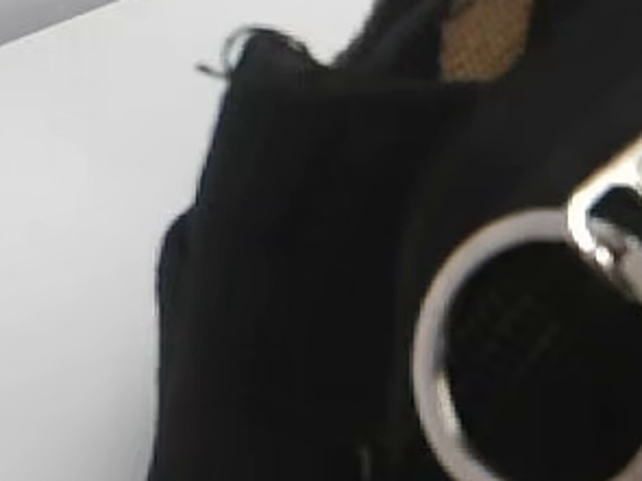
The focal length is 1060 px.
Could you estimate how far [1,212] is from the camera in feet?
1.17

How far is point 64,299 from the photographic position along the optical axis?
13.05 inches

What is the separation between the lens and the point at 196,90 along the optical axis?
410 mm

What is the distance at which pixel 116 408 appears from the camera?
305 mm

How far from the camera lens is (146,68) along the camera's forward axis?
41.6 cm

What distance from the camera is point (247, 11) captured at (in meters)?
0.45

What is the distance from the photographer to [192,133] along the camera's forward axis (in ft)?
1.29
